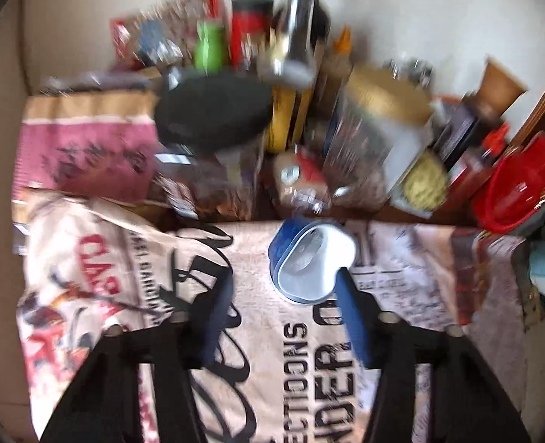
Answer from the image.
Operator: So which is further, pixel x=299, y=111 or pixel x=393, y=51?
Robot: pixel x=393, y=51
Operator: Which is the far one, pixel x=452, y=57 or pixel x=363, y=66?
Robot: pixel x=452, y=57
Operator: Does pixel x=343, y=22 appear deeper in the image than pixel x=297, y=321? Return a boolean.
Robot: true
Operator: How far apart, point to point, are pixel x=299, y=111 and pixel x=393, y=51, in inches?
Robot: around 11.8 inches
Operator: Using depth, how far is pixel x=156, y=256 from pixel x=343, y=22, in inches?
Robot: around 18.1 inches
